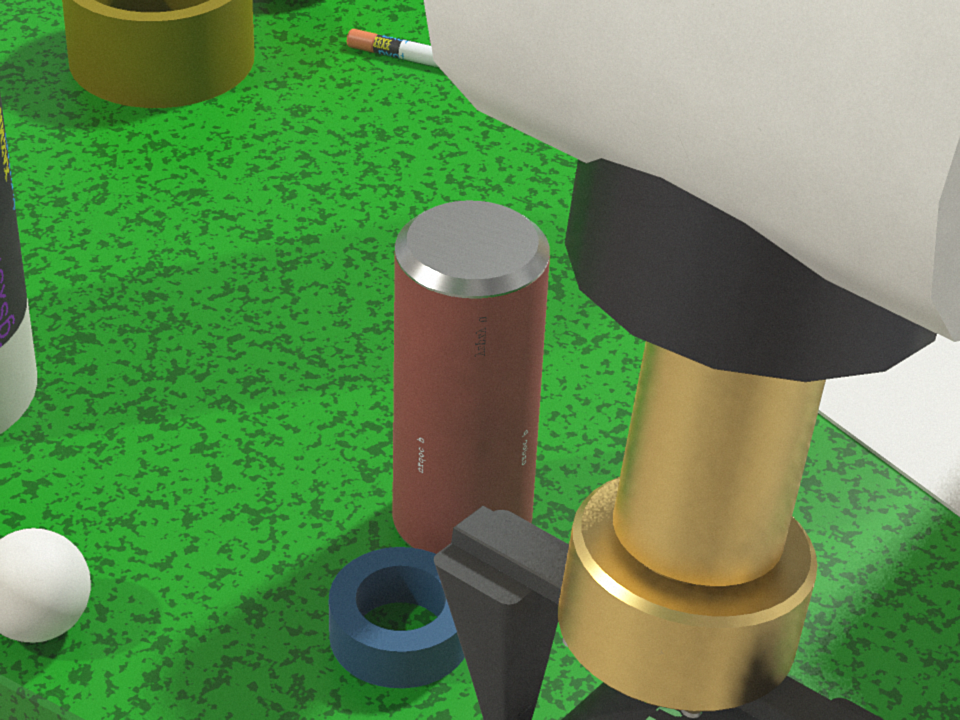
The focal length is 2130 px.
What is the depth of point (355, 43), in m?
1.065
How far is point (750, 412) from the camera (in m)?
0.455
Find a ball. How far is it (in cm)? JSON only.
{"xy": [40, 585], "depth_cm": 73.2}
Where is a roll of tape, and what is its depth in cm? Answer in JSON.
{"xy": [389, 647], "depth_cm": 73.5}
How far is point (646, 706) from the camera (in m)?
0.555
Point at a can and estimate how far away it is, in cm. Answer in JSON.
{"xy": [466, 367], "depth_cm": 72.7}
